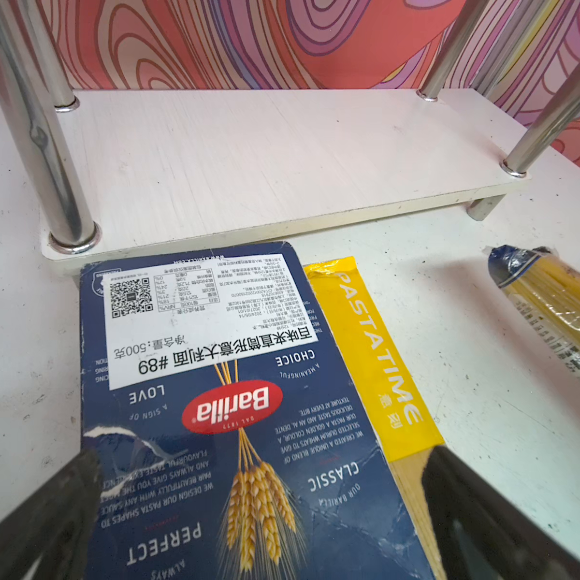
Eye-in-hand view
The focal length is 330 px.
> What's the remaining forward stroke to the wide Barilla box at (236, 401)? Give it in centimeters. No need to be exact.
6cm
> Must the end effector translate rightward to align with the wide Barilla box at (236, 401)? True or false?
false
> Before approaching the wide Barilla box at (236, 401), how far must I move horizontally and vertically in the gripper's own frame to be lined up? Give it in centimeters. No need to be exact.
1cm to the left; 3cm down
